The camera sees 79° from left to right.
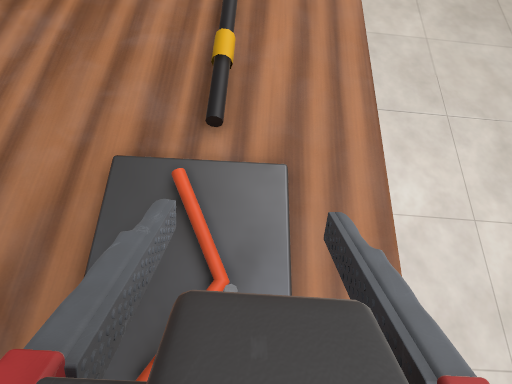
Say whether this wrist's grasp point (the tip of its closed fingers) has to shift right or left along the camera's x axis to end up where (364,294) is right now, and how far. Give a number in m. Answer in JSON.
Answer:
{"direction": "right", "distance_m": 0.042}

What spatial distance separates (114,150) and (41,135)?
0.071m

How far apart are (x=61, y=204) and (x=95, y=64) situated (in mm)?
165

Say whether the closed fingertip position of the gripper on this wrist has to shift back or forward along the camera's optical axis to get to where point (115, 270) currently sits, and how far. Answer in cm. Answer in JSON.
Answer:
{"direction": "back", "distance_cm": 6.7}

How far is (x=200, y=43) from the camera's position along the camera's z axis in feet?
1.192

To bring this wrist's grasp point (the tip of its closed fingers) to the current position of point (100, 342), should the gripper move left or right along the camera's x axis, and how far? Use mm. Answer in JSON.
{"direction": "left", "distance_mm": 39}

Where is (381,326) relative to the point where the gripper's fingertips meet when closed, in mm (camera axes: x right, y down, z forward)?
(42, 27, -70)

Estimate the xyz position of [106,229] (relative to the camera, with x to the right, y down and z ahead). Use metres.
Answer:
(-0.120, 0.030, 0.249)

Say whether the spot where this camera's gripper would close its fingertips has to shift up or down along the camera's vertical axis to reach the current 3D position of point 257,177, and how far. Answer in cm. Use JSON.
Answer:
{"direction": "up", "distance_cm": 2.8}

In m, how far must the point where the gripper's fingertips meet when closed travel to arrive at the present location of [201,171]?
0.124

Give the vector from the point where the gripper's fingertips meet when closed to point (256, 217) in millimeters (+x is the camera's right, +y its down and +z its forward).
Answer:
(3, 7, 95)

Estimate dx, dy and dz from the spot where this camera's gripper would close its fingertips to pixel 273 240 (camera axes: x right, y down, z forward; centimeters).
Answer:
(1.7, 2.5, 8.8)

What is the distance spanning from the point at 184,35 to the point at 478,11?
2.081m

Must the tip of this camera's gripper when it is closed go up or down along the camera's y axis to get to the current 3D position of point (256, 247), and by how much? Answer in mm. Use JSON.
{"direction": "down", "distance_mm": 30}

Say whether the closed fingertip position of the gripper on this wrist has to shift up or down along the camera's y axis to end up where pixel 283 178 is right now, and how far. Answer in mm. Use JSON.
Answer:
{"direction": "up", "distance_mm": 27}

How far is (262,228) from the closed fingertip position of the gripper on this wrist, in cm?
9.3

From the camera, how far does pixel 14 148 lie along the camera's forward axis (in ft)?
0.945

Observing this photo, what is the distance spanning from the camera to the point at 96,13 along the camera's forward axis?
371 mm

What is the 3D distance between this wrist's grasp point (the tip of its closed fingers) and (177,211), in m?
0.112

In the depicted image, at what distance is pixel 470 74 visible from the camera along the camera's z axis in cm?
151.8
